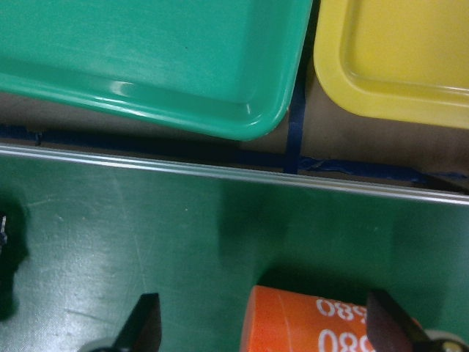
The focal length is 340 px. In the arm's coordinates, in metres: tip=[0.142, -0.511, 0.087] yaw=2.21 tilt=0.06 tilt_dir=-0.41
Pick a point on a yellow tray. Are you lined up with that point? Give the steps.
Yellow tray: pixel (391, 59)
Where the gripper would land: (260, 296)
Offset right in the image ≈ 0.086 m
Offset up in the image ≈ 0.121 m
Image right, in the arm's axes = (cos(yaw), sin(yaw)) = (cos(2.21), sin(2.21)) = (-0.597, 0.803)
Image up, in the arm's axes = (-sin(yaw), cos(yaw)) = (-0.803, -0.597)
Move = offset right × image right + offset up × image up = 0.086 × (-0.597, 0.803) + 0.121 × (-0.803, -0.597) = (-0.149, -0.003) m
Target = tip + move = (0.142, -0.511) + (-0.149, -0.003) = (-0.007, -0.514) m
Distance to move = √((-0.149)² + (-0.003)²) = 0.149 m
Lined up (within 0.02 m)? 0.149 ≥ 0.02, so no
